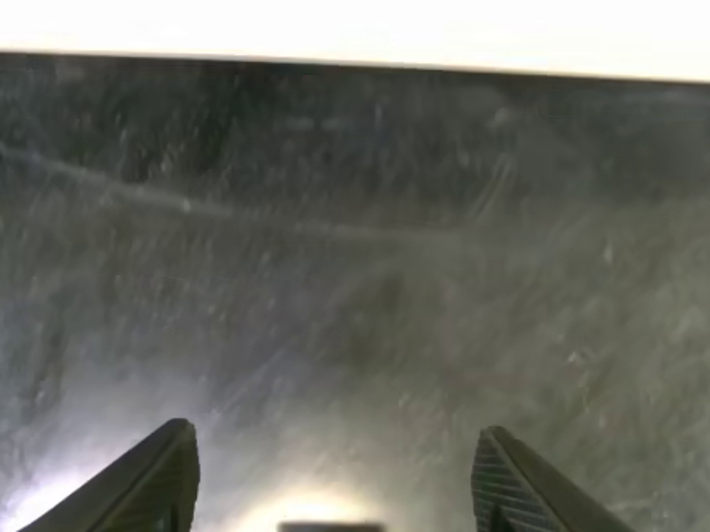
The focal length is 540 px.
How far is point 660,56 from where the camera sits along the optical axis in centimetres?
17.2

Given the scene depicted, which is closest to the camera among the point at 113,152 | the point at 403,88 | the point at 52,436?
the point at 52,436

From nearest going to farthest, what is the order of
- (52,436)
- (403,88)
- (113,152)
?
1. (52,436)
2. (113,152)
3. (403,88)

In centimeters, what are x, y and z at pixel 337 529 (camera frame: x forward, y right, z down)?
(20.9, -0.7, 10.4)

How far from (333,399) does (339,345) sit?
22 millimetres

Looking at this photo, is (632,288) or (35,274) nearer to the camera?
(35,274)

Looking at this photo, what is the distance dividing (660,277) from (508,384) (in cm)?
8.8

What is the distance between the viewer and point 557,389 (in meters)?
0.231

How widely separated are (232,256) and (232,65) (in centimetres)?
9.1

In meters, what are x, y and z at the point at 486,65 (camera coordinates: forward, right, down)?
(0.165, 0.040, -0.061)

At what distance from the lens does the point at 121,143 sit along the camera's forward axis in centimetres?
23.1

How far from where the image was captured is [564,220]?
0.811 feet

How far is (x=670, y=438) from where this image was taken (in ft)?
0.765

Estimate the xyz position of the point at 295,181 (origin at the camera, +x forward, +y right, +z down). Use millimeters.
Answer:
(239, -27, -38)

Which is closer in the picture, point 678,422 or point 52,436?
point 52,436

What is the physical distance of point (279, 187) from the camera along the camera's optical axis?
237 mm

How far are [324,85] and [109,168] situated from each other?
4.10 inches

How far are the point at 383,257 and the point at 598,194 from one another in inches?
4.22

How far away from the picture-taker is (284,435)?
21.3 centimetres

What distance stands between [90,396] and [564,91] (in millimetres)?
257

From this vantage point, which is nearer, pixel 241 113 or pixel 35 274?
pixel 35 274

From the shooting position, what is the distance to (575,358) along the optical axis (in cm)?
23.4

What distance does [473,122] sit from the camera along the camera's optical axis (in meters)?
0.256
